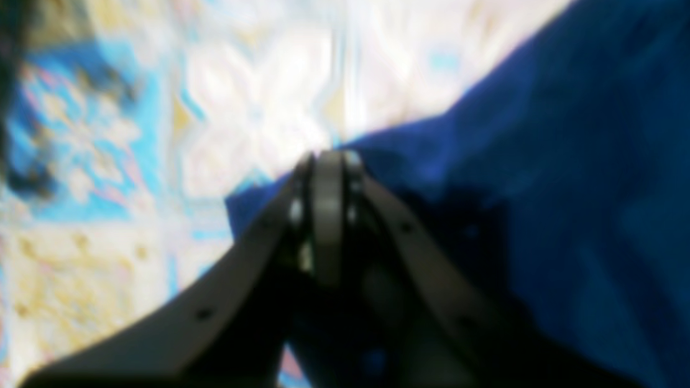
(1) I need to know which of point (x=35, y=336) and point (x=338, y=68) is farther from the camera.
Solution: Point (x=35, y=336) is more distant.
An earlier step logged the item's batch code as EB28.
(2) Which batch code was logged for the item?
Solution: EB28
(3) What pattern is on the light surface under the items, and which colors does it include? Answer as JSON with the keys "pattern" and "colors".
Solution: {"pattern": "floral, in tile-like squares", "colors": ["white", "light blue", "yellow"]}
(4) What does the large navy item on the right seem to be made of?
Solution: Soft fabric
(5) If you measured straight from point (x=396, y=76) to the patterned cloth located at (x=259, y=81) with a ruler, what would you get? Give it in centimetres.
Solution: Close to 5.4 cm.
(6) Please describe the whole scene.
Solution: A dark blue, cloth-like item lies on a light surface with colorful decoration. The black gripper reaches in from the bottom, and part of another dark object shows at the upper left. The whole picture is quite blurry.
